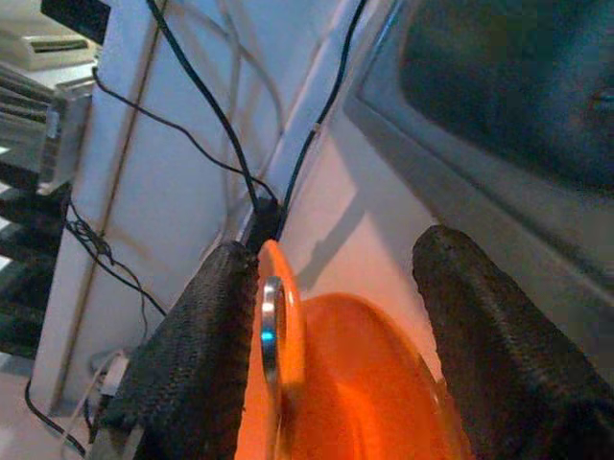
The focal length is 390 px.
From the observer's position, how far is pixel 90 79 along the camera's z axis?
15.54 inches

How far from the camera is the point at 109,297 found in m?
0.542

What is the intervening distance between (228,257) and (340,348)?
0.130m

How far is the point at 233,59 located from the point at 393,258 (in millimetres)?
321

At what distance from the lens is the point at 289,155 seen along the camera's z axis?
47.7 cm

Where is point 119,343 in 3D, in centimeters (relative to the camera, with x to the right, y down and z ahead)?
(-29.2, 17.7, 59.1)

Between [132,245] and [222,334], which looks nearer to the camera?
[222,334]

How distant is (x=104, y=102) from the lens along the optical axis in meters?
0.396

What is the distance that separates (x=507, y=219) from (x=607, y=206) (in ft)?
0.110

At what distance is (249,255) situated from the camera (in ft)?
0.308

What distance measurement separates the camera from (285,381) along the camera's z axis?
0.376ft

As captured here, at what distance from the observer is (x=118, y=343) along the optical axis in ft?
1.940

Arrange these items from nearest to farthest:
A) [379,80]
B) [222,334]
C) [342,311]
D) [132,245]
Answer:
[222,334] < [342,311] < [379,80] < [132,245]

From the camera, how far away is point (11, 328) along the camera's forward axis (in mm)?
600

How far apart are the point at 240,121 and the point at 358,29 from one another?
0.166 meters

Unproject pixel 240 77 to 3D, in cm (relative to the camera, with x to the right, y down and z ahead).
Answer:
(-7.7, -17.1, 43.4)

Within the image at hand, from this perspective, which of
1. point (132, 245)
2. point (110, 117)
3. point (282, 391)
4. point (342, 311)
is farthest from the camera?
point (132, 245)

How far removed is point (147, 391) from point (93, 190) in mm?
451

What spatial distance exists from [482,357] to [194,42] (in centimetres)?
42.1

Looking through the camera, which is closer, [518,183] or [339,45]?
[518,183]

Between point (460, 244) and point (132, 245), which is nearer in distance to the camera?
point (460, 244)

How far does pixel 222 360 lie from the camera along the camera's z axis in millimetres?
67

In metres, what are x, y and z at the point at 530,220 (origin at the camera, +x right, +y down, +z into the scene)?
(0.074, -0.003, 0.128)
